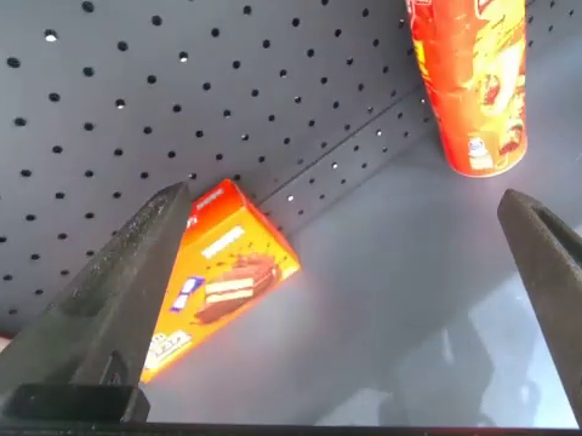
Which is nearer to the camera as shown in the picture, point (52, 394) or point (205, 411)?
point (52, 394)

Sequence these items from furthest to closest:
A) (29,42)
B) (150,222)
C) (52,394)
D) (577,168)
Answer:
1. (577,168)
2. (29,42)
3. (150,222)
4. (52,394)

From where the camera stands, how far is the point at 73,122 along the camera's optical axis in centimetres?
24.7

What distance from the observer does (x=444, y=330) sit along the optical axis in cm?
27.1

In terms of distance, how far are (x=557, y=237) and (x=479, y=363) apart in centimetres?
18.7

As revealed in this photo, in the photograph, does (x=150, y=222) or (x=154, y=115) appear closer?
(x=150, y=222)

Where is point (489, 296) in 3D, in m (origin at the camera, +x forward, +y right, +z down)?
(0.271, 0.139, 0.055)

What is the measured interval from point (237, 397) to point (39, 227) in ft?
0.612

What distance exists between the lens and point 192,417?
31.9 cm

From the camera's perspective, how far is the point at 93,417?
0.212ft

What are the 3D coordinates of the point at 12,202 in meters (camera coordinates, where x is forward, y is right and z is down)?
(0.259, -0.174, -0.009)

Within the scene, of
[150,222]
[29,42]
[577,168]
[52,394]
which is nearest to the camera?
[52,394]

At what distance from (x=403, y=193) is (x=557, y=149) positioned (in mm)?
129

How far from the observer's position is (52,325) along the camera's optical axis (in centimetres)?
7.5

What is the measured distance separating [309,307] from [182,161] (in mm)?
152

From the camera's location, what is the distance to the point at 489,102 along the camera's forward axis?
270 mm

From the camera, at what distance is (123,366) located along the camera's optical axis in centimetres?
8.3

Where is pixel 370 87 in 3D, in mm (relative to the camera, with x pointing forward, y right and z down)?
(322, 65, -105)

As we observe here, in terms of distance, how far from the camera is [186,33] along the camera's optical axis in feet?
0.803

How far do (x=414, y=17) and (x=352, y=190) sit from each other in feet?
0.571

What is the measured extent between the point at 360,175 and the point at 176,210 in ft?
0.924

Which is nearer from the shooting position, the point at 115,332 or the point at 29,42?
the point at 115,332

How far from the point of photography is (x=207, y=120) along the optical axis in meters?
0.283
